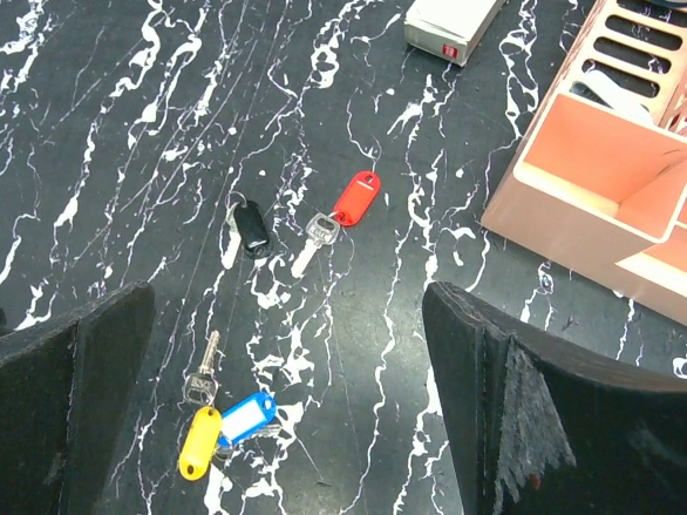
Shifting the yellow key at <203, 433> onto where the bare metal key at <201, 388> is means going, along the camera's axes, 0 inches to the left, 1 inch up and 1 inch forward.
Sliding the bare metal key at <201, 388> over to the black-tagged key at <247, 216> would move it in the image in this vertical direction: up.
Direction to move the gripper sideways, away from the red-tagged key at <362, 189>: left.
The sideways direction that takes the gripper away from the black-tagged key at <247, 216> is right.
